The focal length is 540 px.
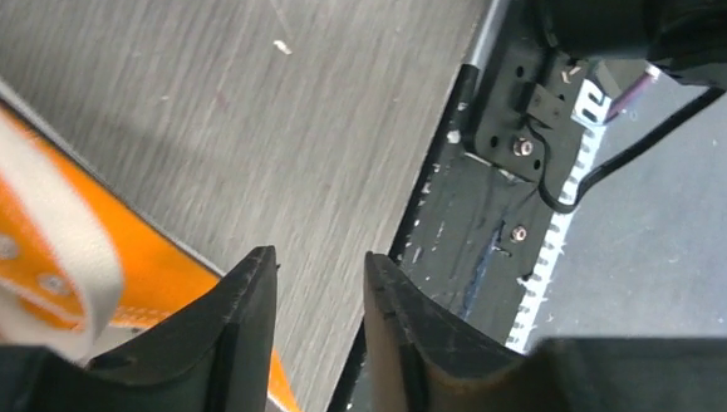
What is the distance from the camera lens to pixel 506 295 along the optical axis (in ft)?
1.130

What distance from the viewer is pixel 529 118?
0.306 m

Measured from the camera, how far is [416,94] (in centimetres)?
27.2

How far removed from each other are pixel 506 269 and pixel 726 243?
28.8 centimetres

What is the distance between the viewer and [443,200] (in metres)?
0.299

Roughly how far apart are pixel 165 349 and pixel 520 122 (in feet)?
0.870

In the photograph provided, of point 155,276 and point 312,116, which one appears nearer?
point 155,276

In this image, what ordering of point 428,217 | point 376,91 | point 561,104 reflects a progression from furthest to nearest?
1. point 561,104
2. point 428,217
3. point 376,91

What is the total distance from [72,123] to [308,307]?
0.443 ft

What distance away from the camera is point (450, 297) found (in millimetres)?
318

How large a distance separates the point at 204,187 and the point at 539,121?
190 mm

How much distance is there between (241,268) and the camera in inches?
4.88

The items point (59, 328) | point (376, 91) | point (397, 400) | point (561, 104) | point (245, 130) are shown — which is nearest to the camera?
point (397, 400)

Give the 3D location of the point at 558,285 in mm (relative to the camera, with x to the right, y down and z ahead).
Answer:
(130, 53, 375)

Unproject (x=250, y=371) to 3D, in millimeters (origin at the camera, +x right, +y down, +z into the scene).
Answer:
(-20, 29, 95)

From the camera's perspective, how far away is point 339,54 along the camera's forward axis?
0.242 m

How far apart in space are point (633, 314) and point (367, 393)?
25.0cm

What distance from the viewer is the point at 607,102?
1.192ft

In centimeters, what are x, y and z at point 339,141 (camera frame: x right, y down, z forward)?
(-1.1, -3.0, 25.3)

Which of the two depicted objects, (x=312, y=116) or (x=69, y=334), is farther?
(x=312, y=116)

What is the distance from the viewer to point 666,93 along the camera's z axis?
1.311 feet

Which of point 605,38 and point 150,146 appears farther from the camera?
point 605,38

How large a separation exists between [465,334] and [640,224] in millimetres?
379
